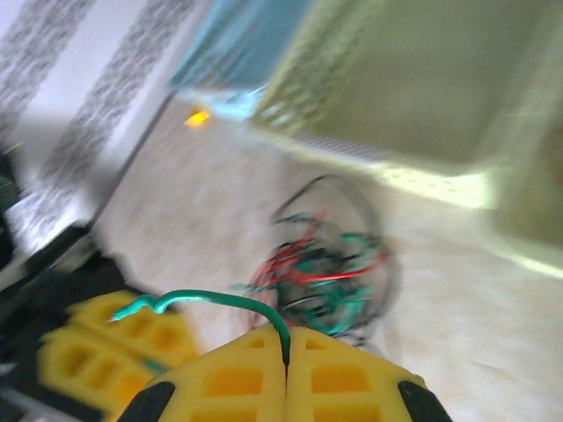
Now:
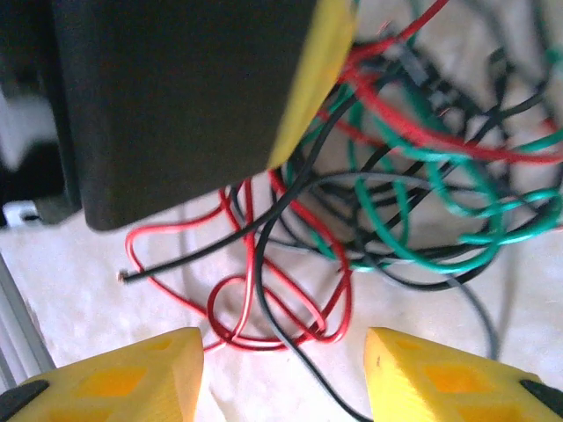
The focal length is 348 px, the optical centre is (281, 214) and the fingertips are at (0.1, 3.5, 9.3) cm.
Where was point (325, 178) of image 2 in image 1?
[288, 305]
